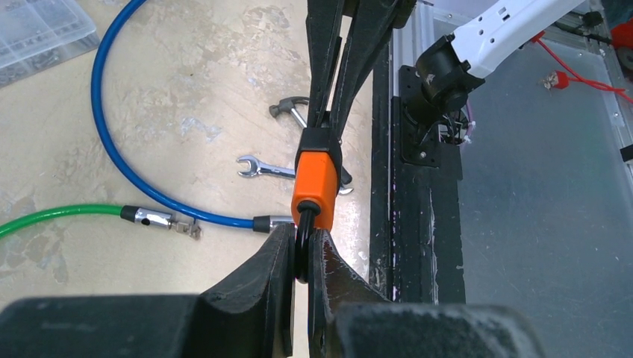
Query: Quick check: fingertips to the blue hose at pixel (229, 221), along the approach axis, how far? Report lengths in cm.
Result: 15.5
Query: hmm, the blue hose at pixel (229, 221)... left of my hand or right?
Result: left
